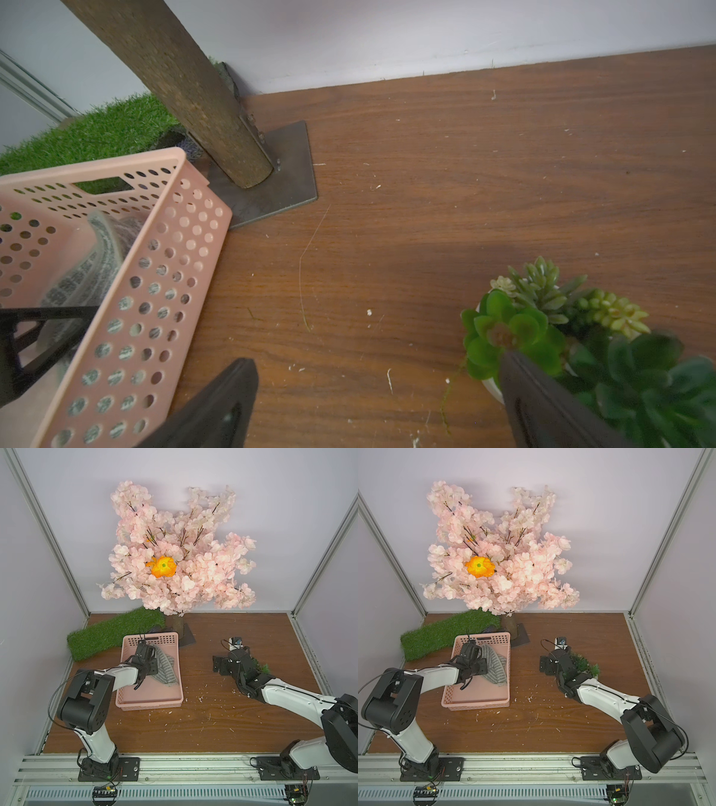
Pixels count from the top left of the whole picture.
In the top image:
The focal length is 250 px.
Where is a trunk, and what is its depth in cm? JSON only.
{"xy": [185, 88], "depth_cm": 22.5}
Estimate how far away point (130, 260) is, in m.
0.190
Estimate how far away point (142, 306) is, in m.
0.203
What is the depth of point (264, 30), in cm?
37.4
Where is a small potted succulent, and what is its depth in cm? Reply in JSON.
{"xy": [543, 321], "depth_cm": 13.7}
